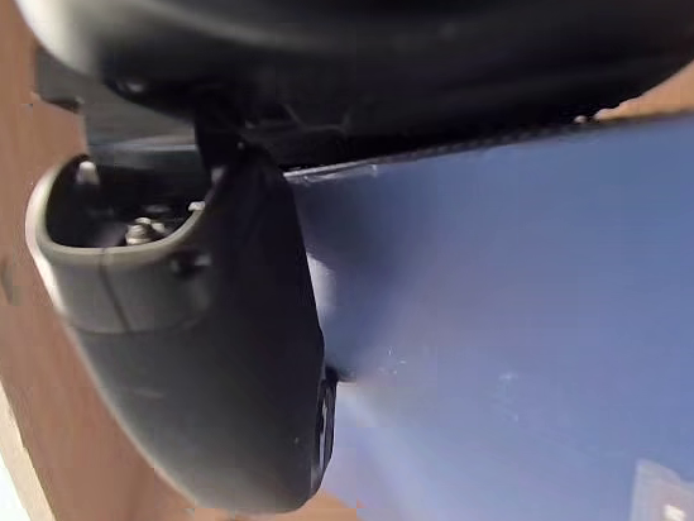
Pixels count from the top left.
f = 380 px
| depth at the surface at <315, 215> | 83 mm |
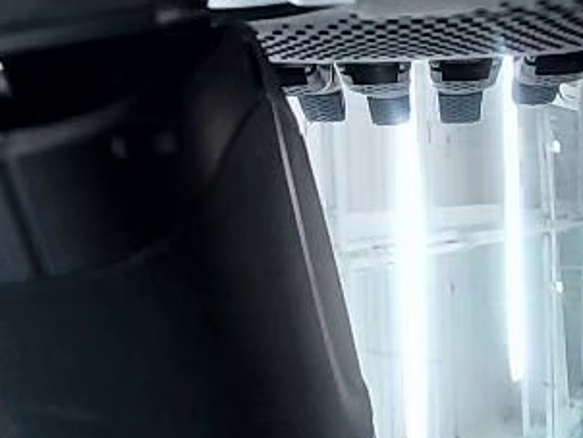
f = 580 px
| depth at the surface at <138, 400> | 56 mm |
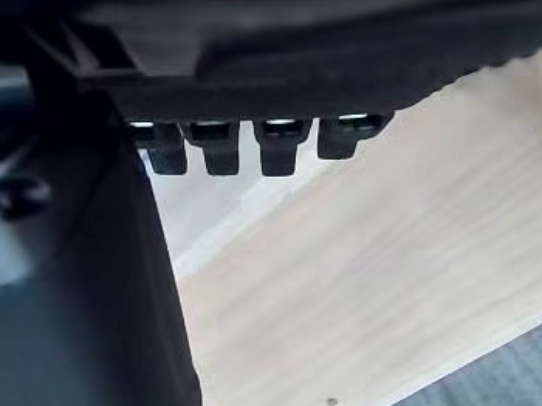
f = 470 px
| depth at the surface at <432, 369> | 545 mm |
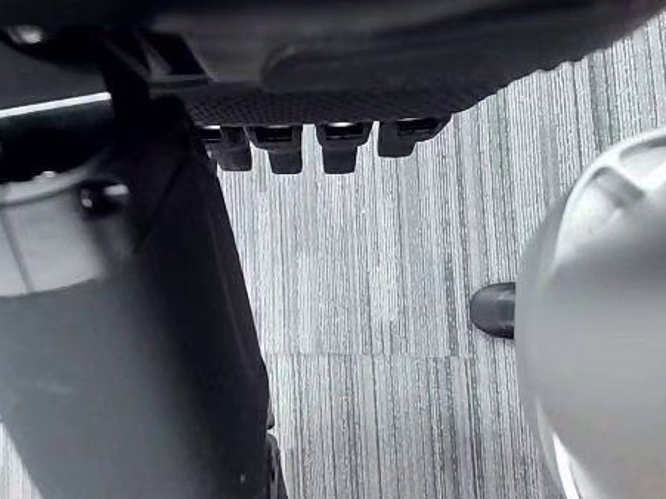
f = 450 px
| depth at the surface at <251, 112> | 74 mm |
